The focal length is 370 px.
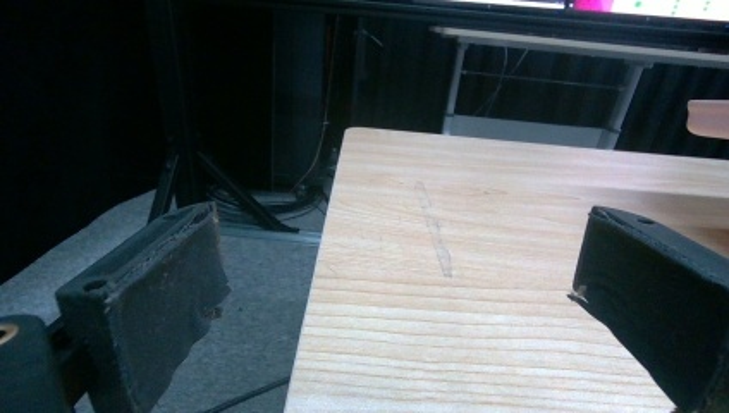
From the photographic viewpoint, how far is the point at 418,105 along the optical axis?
1.122m

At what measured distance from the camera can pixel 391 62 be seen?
1.078m

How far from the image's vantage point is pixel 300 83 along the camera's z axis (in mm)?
1113

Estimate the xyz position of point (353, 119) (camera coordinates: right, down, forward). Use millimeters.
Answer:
(-35, -269, 1153)

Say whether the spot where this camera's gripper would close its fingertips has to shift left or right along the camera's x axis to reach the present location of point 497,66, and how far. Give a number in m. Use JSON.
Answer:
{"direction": "right", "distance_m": 0.375}

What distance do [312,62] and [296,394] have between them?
106.5 centimetres

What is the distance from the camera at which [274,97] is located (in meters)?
1.137

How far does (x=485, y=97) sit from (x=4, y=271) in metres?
1.296

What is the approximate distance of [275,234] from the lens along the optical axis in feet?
3.872

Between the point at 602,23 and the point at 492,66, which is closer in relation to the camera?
the point at 602,23

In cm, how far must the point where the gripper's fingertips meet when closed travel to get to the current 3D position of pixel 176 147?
92.3

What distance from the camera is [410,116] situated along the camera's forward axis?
3.740ft

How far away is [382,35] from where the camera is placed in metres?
1.048

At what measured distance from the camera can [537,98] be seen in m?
1.119

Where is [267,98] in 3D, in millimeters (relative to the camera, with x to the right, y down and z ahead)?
(-297, -329, 1138)

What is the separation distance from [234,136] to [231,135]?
0.038 ft

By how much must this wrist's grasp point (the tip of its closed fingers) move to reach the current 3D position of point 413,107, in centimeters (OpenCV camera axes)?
(13.7, -30.7, 101.4)

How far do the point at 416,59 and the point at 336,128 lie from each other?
0.314 metres

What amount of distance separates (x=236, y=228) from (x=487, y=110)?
0.861 meters

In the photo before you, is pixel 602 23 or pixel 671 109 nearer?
pixel 602 23

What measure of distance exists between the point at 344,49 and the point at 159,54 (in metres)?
0.482

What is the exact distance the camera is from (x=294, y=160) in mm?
1230

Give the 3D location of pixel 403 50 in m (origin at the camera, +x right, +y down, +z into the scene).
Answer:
(0.110, -0.446, 1.065)

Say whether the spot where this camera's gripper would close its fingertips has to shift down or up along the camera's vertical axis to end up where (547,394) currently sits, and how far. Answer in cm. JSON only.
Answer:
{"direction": "down", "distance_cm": 7.3}
